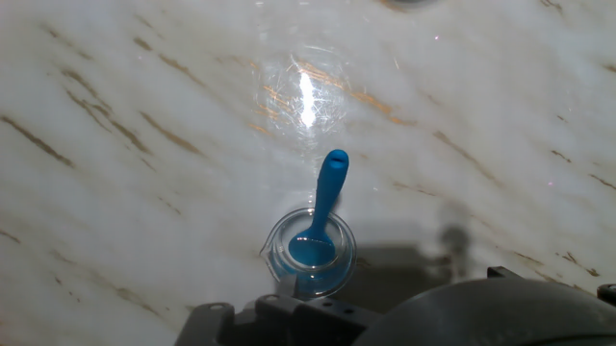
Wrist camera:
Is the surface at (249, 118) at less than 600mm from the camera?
Yes
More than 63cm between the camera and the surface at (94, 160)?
No
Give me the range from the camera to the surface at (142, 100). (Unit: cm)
42.2cm
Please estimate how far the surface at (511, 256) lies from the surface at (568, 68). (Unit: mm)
189mm
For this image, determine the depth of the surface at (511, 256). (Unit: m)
0.424m
